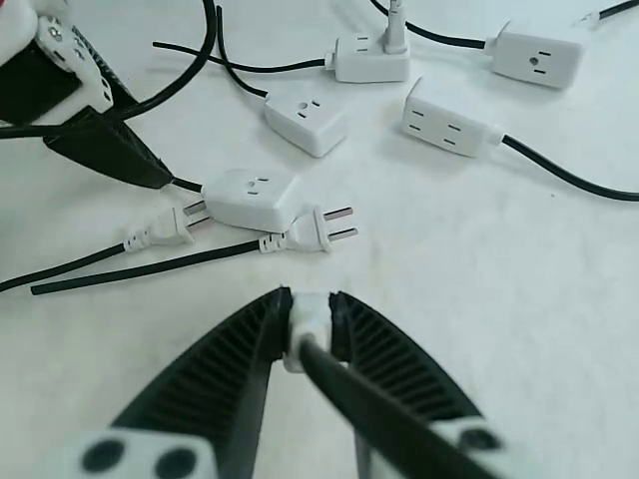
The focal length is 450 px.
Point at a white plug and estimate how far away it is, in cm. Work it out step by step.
Location: (362, 59)
Edge pixels: (336, 41), (407, 41)
Apparent span = 407 − 336 = 71 px
Actual span ≈ 4.2 cm
Depth = focal length × actual span / apparent span = 450 × 4.2 / 71 = 26.6 cm
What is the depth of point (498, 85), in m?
0.269
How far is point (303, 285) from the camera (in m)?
0.226
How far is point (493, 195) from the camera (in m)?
0.234
